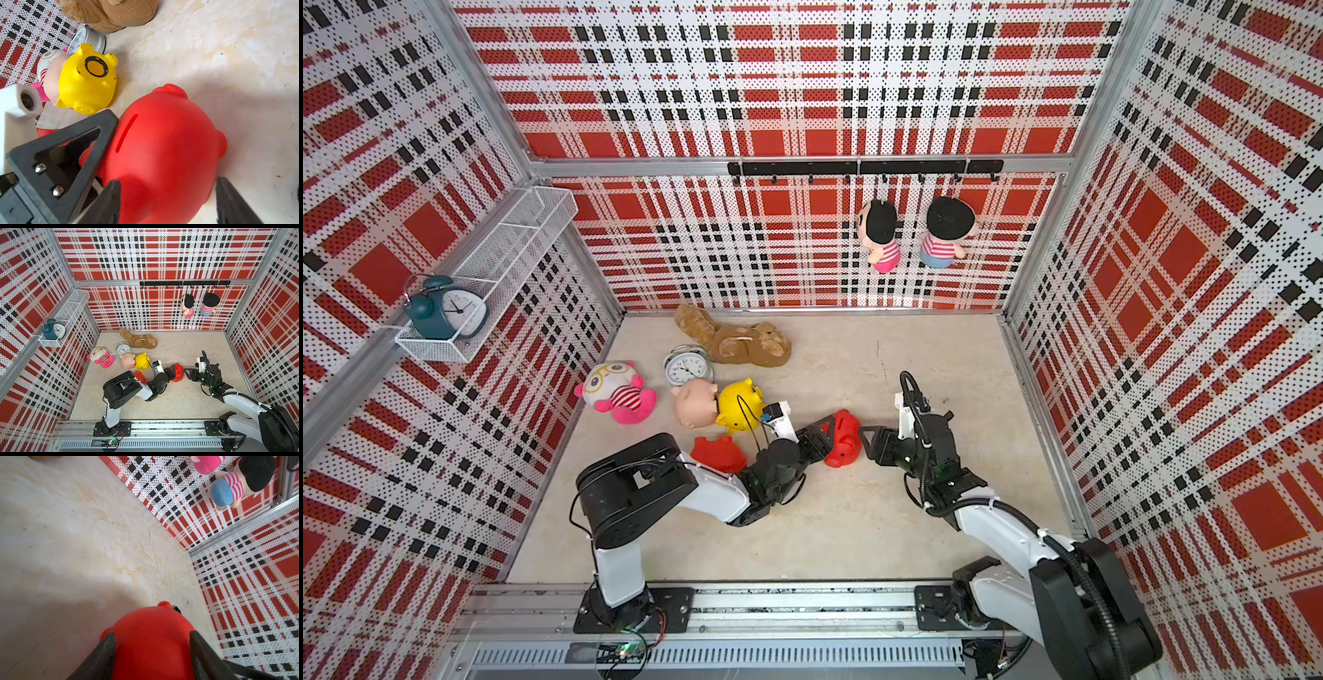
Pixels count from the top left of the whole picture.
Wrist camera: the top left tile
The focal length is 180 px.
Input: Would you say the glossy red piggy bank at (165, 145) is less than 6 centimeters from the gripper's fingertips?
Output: Yes
